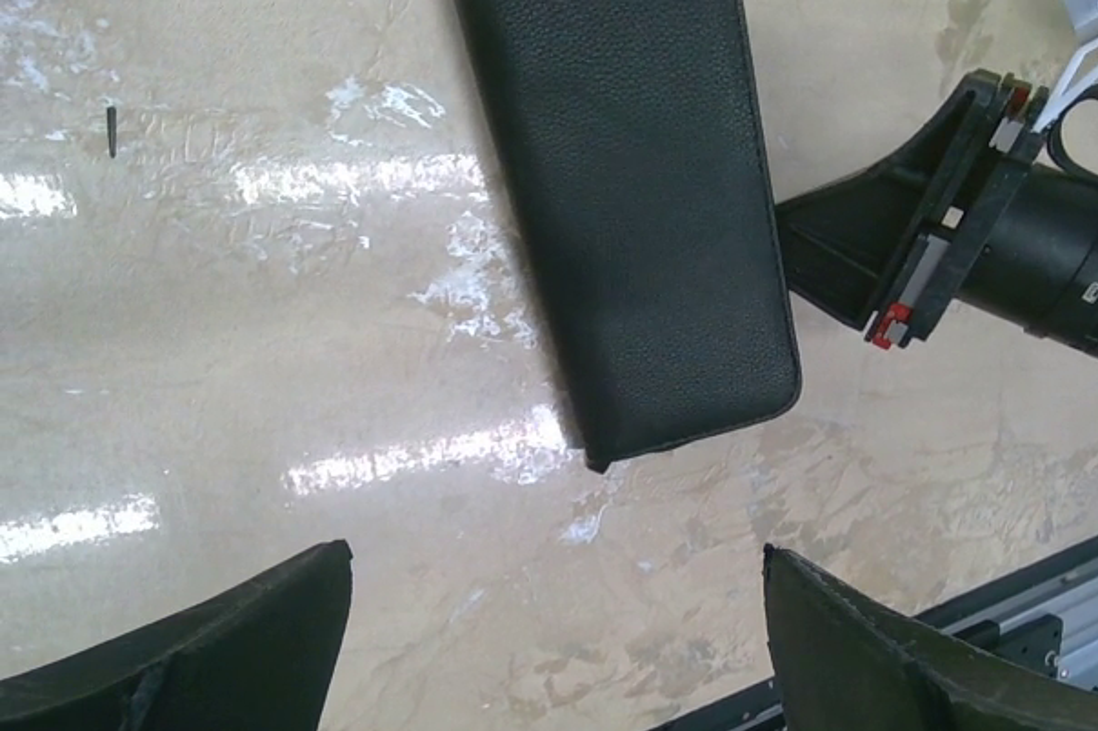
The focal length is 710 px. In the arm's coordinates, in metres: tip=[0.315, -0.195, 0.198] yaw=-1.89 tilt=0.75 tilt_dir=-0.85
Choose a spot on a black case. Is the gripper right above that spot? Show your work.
Black case: pixel (620, 104)
Going straight down, the gripper lands at: (389, 414)
Offset right in the picture ≈ 0.091 m
Offset up in the picture ≈ 0.129 m
Picture right, in the arm's axes = (cos(yaw), sin(yaw)) = (cos(-1.89), sin(-1.89)) = (-0.314, -0.949)
Picture up, in the arm's axes = (-sin(yaw), cos(yaw)) = (0.949, -0.314)
Move = offset right × picture right + offset up × picture up = 0.091 × (-0.314, -0.949) + 0.129 × (0.949, -0.314) = (0.094, -0.127) m
Target = tip + move = (0.315, -0.195) + (0.094, -0.127) = (0.409, -0.322) m
Distance to move = √(0.094² + (-0.127)²) = 0.158 m
Lined up (within 0.02 m)? 0.158 ≥ 0.02, so no
